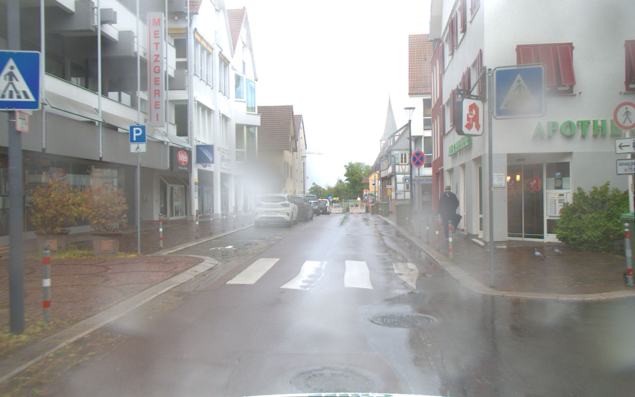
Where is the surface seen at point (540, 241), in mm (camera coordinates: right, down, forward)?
(5989, 1214, 14673)

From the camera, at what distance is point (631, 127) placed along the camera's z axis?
13664 millimetres

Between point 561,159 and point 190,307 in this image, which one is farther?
point 561,159

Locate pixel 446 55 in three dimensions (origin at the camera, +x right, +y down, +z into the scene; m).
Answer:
(2.05, -2.20, 8.86)

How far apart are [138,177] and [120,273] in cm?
1637

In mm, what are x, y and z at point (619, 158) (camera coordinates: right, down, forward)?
(6362, -751, 11453)

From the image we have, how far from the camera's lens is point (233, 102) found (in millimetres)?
38395

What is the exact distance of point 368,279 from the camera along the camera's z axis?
10.1 meters

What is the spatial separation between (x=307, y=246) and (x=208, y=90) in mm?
19972

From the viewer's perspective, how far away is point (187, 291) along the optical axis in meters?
8.51

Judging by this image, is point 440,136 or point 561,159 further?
point 440,136

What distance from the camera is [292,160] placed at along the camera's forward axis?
208 ft

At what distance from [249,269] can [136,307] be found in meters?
3.88

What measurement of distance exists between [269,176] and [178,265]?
36597 millimetres

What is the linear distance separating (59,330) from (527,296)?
6.40 m

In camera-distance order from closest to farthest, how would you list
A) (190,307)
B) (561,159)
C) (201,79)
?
1. (190,307)
2. (561,159)
3. (201,79)

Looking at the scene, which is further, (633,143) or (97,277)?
(633,143)

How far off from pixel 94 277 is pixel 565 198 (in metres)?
11.7

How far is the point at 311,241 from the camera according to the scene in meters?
17.5

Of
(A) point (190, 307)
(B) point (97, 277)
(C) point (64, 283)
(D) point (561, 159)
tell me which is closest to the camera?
(A) point (190, 307)

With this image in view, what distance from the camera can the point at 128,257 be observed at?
41.2 ft

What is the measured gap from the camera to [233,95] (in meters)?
38.3

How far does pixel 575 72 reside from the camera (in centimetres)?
1380
